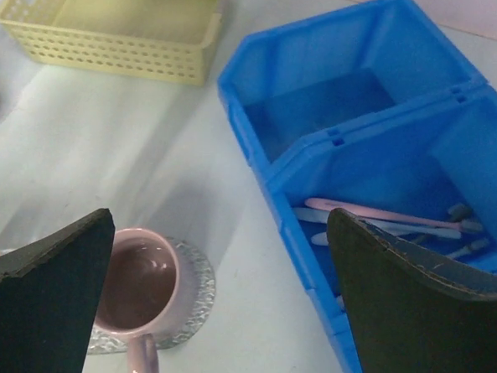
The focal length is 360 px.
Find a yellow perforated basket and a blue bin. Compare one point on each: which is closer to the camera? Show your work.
Yellow perforated basket: pixel (126, 23), depth ~ 56.5 cm
Blue bin: pixel (375, 126), depth ~ 33.5 cm
Compare the depths: 33.5 < 56.5
Closer to the camera: blue bin
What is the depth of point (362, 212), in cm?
39.9
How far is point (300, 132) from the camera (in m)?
0.460
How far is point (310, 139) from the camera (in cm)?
33.0
